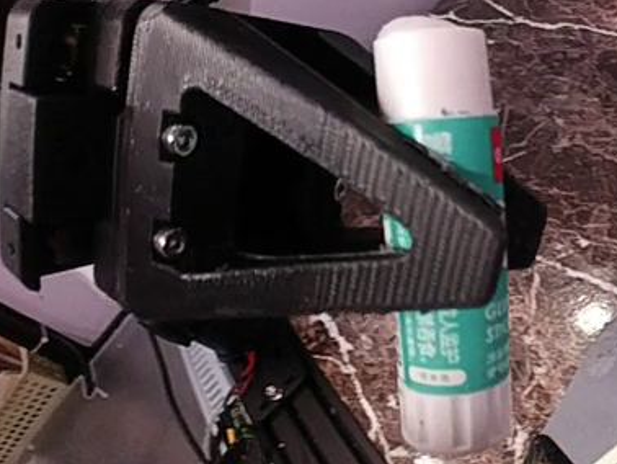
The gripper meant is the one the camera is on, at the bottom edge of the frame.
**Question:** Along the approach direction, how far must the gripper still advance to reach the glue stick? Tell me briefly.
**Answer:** I'd say 3 cm.

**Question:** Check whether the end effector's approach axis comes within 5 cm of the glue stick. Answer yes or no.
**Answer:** No.

